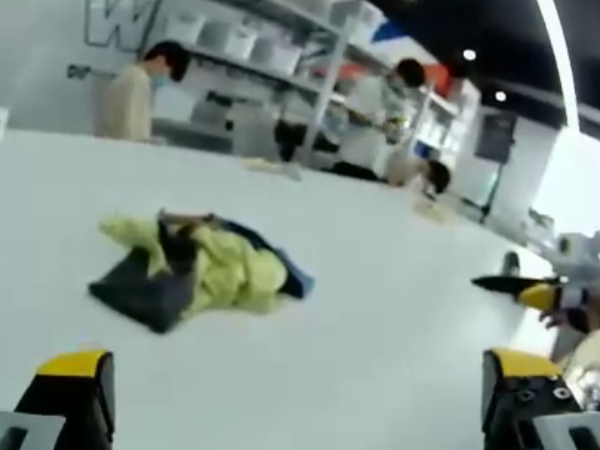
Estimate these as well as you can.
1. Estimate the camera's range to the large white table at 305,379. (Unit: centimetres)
About 29.1 centimetres from the camera.
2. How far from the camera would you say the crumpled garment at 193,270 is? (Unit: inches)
That's 13.8 inches.
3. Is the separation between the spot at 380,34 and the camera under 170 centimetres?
No.
